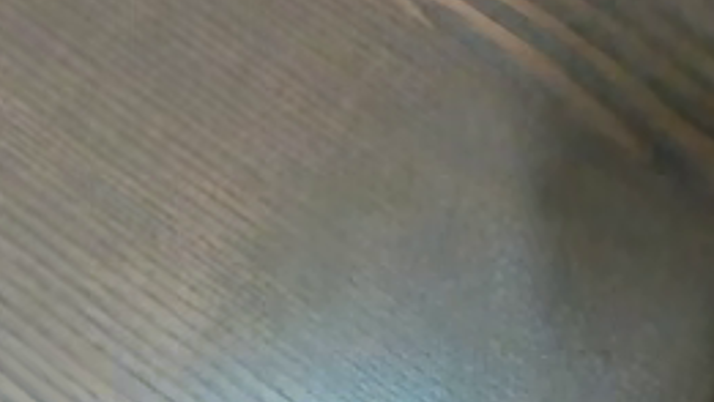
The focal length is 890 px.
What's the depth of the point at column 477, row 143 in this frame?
27.5 cm
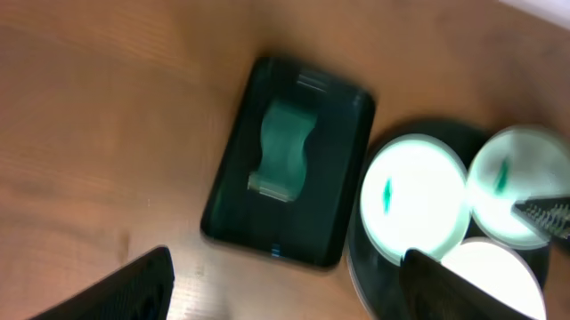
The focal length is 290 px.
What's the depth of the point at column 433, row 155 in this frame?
46.1 cm
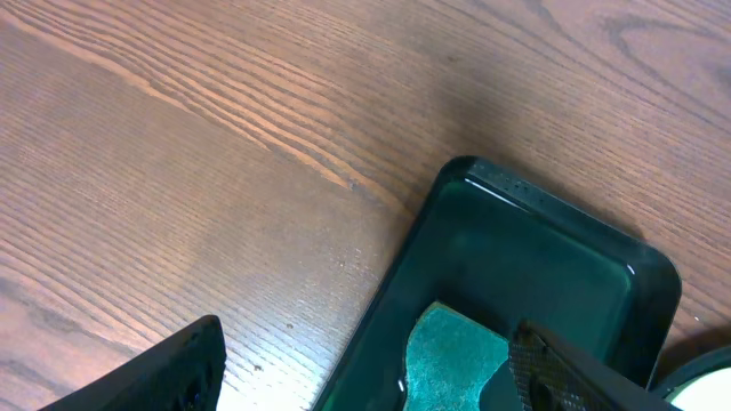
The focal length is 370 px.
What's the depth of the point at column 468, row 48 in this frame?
34.3 cm
